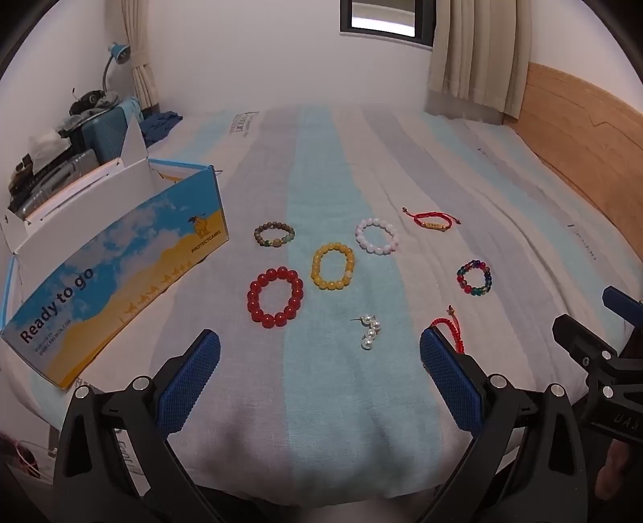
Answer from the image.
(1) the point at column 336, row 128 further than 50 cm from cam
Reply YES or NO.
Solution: YES
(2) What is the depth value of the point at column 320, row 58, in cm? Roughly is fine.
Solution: 89 cm from the camera.
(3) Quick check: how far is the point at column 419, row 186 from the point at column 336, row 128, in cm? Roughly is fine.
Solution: Approximately 49 cm.
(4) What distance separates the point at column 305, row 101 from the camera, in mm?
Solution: Around 1041 mm.
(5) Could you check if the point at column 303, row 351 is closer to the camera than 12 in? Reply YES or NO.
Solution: YES
